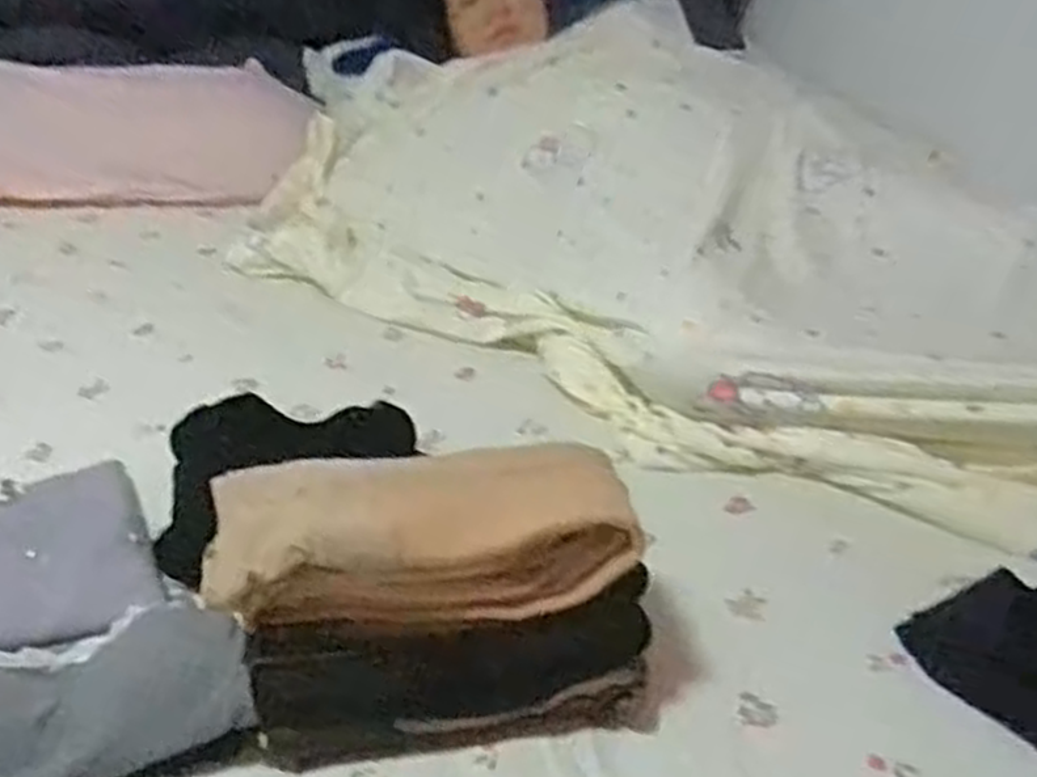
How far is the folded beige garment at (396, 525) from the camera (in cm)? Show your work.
Opposite edges: (201, 565), (644, 533)
True span ≈ 32.2 cm
Span in pixels = √((644 - 201)² + (565 - 533)²) = 444 px
Focal length ≈ 1040 px
Depth = focal length · true span / span in pixels = 1040 · 32.2 / 444 = 75.4 cm
